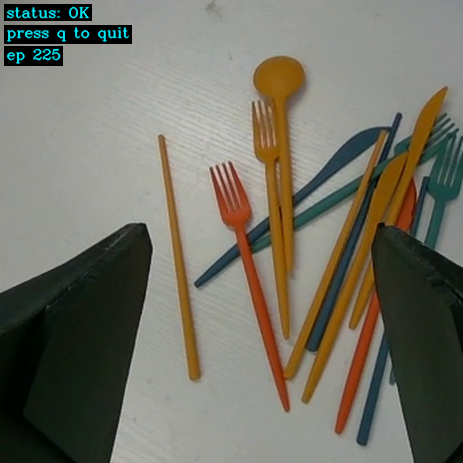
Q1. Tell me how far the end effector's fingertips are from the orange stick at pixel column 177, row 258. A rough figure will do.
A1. From the end effector fingertips to the orange stick at pixel column 177, row 258 it is 25 cm.

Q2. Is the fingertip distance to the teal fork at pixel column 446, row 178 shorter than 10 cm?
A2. no

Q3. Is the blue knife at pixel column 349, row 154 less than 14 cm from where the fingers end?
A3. no

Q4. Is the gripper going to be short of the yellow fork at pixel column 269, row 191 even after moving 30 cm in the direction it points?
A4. no

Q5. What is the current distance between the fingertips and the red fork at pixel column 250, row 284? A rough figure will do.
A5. The red fork at pixel column 250, row 284 lies roughly 23 cm from the fingertips.

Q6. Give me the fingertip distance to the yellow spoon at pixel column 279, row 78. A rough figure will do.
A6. The yellow spoon at pixel column 279, row 78 is located 28 cm from the end effector's fingertips.

